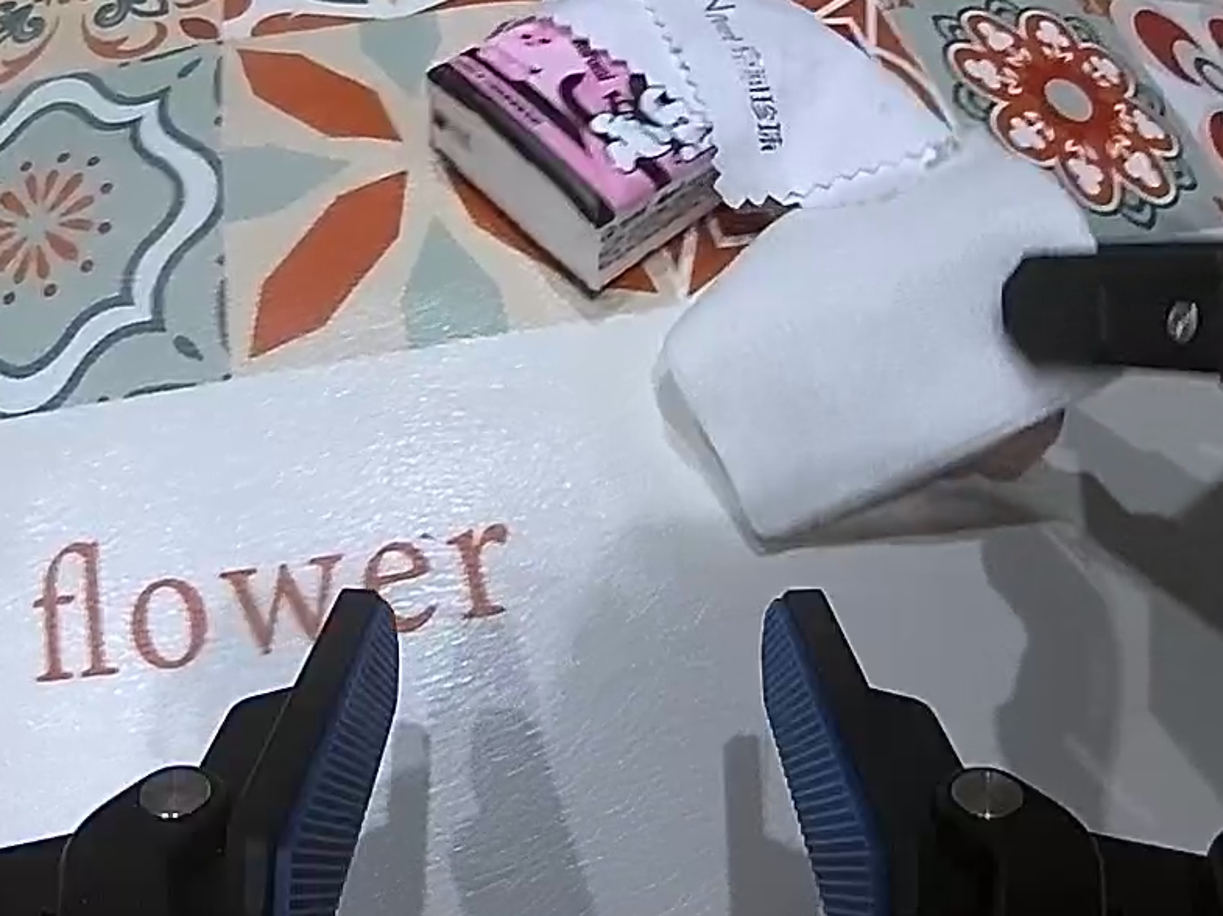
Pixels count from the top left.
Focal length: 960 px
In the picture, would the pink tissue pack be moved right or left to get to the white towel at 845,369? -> Right.
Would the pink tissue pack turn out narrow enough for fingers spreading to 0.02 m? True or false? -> False.
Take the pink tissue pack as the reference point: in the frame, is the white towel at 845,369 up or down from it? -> Down.
